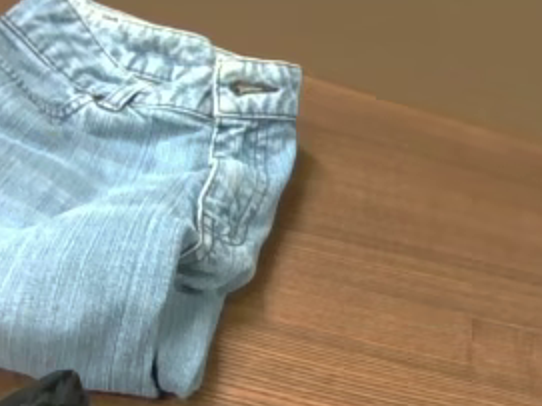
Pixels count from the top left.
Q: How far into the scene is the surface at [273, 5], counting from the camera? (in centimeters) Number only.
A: 58.9
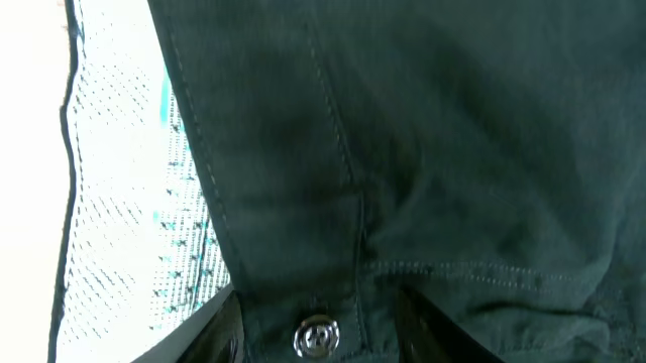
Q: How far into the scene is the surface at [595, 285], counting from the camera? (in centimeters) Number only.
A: 14.1
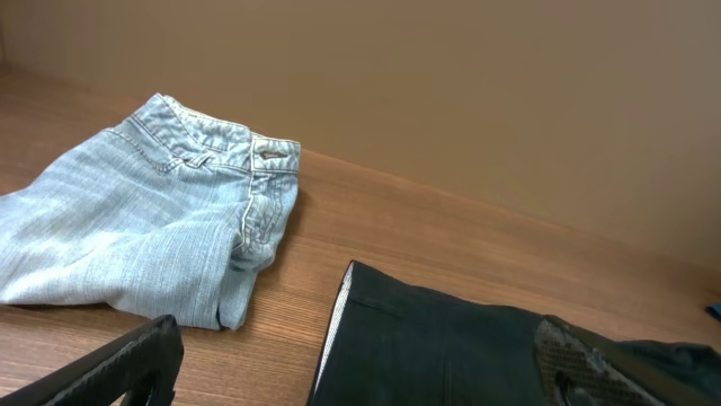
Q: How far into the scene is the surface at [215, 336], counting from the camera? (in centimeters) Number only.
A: 27.1
